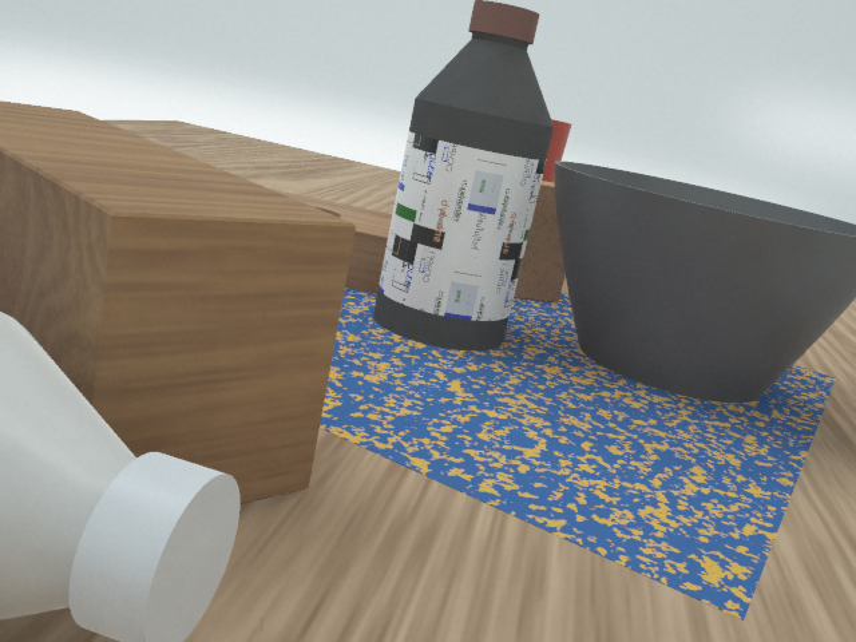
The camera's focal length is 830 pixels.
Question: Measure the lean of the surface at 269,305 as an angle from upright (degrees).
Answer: 0 degrees

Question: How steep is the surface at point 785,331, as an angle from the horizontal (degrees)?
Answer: 67 degrees

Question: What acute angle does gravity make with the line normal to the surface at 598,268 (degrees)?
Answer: 68 degrees

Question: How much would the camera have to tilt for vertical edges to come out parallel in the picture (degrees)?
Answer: 15 degrees

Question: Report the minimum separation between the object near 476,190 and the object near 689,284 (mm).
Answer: 8 mm

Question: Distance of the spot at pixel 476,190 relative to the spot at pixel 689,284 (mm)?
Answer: 99 mm

